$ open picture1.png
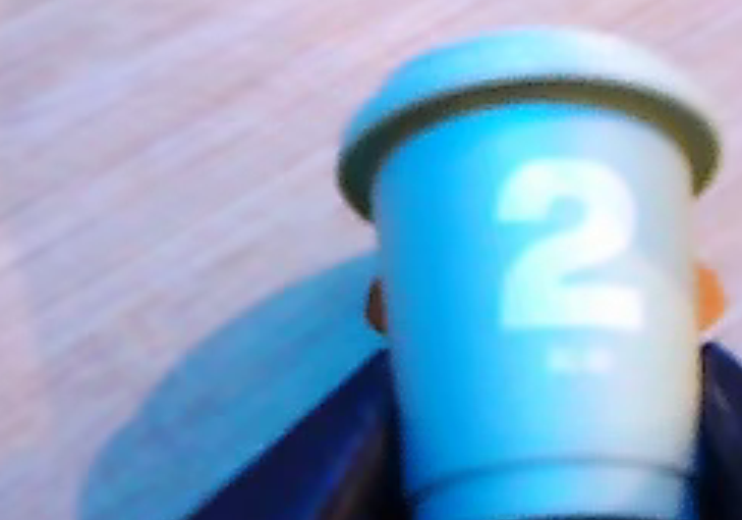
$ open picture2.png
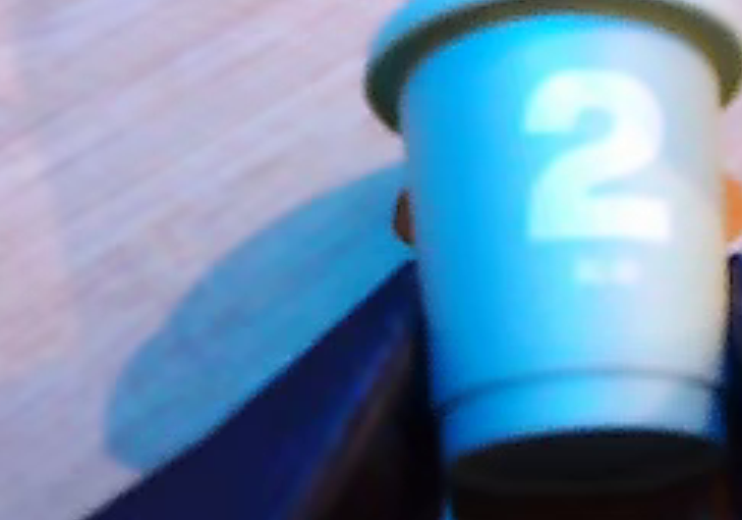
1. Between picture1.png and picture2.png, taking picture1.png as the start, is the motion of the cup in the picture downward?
no
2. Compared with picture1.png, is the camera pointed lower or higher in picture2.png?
lower
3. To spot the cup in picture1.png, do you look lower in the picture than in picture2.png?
yes
